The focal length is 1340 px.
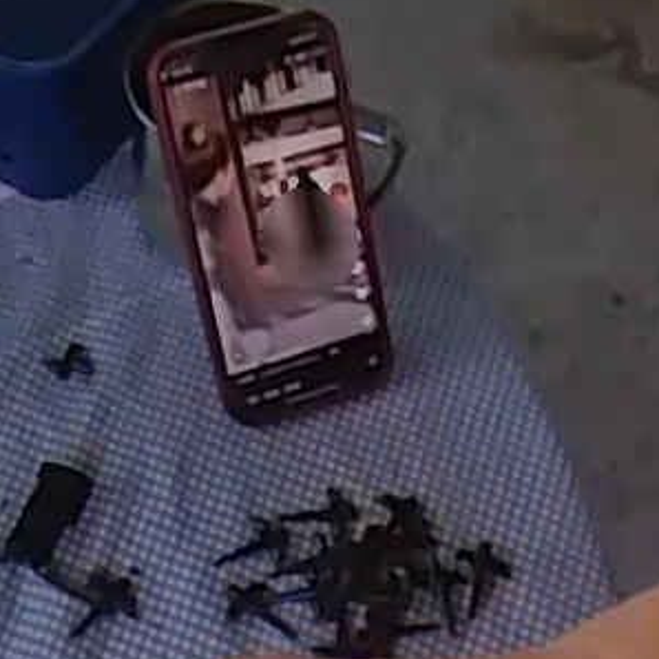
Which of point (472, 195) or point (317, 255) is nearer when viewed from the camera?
point (317, 255)

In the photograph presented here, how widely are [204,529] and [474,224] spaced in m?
1.293

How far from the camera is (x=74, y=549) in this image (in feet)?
1.723

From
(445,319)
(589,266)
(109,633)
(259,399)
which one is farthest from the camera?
(589,266)

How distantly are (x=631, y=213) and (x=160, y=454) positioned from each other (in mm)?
1323

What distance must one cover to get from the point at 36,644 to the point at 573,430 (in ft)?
3.742

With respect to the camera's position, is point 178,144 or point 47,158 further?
point 47,158

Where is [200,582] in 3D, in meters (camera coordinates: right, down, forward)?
(-0.051, 0.100, 0.526)

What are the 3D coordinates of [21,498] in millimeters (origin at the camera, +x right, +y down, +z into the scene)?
(-126, 69, 537)

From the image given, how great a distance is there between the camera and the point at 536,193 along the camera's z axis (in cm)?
181.0

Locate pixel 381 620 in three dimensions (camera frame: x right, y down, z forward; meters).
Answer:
(0.020, 0.113, 0.522)

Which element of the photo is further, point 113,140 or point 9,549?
point 113,140

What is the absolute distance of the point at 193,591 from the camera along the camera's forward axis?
1.717 ft

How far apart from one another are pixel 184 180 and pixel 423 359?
0.463 ft

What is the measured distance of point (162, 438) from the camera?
0.565 m

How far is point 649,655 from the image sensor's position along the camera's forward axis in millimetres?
279

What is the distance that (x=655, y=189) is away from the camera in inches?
71.15

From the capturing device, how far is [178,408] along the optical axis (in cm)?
57.6

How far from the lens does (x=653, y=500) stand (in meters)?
1.509

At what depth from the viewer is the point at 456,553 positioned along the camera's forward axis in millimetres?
540

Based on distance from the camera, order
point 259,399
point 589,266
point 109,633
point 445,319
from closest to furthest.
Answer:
point 109,633 < point 259,399 < point 445,319 < point 589,266

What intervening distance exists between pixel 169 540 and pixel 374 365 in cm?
11.8

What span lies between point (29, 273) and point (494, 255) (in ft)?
3.949
